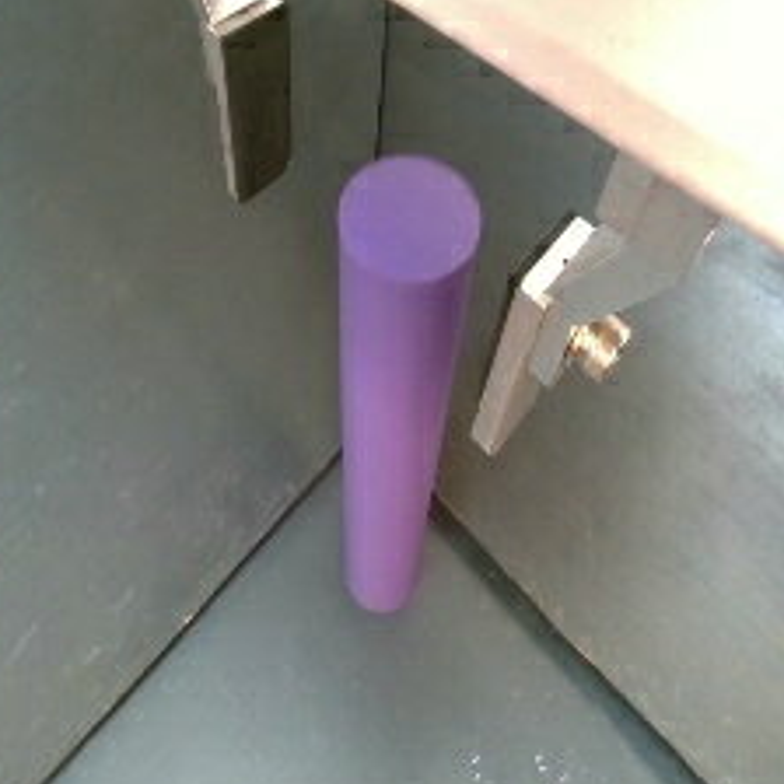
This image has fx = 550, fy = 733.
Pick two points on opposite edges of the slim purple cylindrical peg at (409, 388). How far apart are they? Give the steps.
Real span ≈ 14.1 cm
Opposite edges: (409, 159), (409, 589)
Apparent span = 589 - 159 = 430 px
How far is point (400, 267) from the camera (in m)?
0.12
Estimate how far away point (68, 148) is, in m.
0.20
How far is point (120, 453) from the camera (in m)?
0.21
